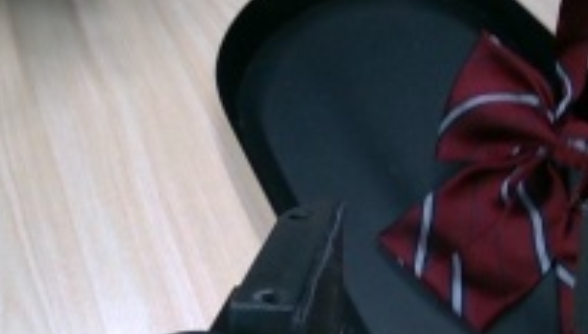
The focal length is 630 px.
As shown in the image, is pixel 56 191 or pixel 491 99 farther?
pixel 56 191

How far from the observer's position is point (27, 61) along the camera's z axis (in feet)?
1.357

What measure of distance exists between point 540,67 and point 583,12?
0.343 ft

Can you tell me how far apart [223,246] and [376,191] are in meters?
0.075

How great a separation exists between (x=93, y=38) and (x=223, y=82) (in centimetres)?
12.3

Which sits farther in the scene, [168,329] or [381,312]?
[168,329]

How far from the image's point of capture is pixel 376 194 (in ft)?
0.959

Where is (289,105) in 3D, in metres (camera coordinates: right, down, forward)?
(-0.001, -0.032, 0.339)

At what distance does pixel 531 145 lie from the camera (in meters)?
0.241

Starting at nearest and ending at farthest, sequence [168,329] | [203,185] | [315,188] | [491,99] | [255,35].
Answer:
[491,99]
[168,329]
[315,188]
[203,185]
[255,35]

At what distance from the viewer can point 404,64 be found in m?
0.336

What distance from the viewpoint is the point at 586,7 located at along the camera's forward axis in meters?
0.201

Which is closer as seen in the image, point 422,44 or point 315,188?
point 315,188

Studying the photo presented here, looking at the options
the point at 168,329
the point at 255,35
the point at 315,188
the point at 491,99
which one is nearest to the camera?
the point at 491,99

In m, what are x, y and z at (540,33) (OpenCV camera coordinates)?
(0.119, -0.065, 0.293)

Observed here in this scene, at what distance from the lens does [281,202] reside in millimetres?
299

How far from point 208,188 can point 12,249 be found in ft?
0.322

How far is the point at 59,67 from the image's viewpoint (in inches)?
15.94

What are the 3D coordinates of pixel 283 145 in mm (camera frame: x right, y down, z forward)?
(-4, -11, 324)

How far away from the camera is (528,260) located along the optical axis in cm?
24.8

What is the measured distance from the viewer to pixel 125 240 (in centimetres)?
31.6

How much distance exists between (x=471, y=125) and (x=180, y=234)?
146 mm

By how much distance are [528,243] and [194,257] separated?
0.498ft
